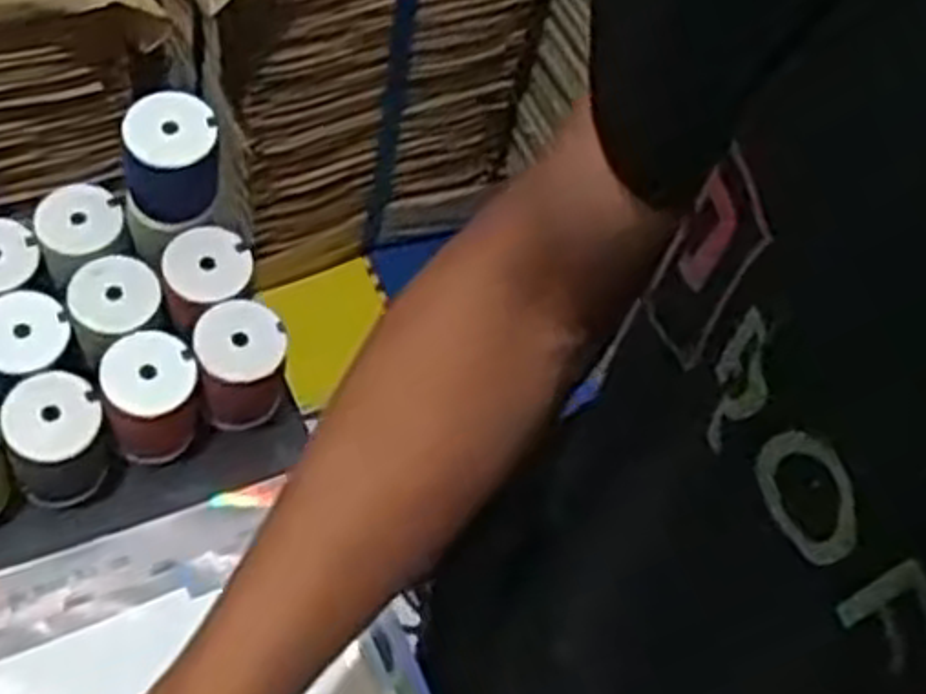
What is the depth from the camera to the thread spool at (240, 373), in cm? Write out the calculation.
Opposite edges: (242, 298), (241, 430)
Physical size across the view ≈ 8.1 cm
Apparent size = √((242 - 241)² + (430 - 298)²) = 132 px
Focal length ≈ 1190 px
Depth = focal length × physical size / apparent size = 1190 × 8.1 / 132 = 73.0 cm
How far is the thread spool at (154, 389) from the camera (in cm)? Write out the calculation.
Opposite edges: (150, 329), (150, 466)
Physical size across the view ≈ 8.2 cm
Apparent size = 466 - 329 = 137 px
Depth = focal length × physical size / apparent size = 1190 × 8.2 / 137 = 71.2 cm
